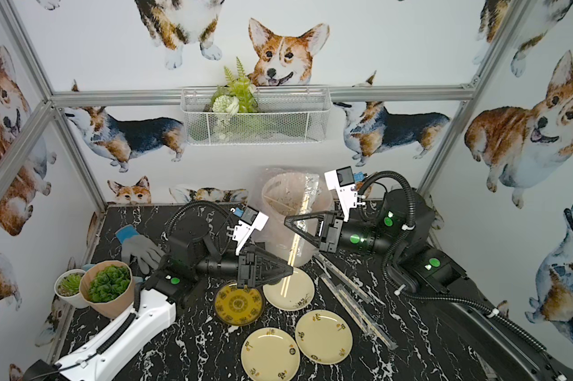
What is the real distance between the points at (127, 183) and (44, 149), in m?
0.32
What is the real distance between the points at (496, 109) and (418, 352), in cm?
68.9
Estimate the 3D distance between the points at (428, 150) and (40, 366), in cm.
120.4
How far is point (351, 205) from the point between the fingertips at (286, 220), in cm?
11.8
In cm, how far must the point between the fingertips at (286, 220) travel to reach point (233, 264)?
12.7
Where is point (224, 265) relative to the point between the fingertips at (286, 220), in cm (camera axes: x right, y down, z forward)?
-11.4, 8.3, -0.4
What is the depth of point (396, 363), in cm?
86.9
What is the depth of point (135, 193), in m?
1.26
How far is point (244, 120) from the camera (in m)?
0.87
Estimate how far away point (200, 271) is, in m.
0.62
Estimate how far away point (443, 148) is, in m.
1.09
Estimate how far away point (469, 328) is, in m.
0.47
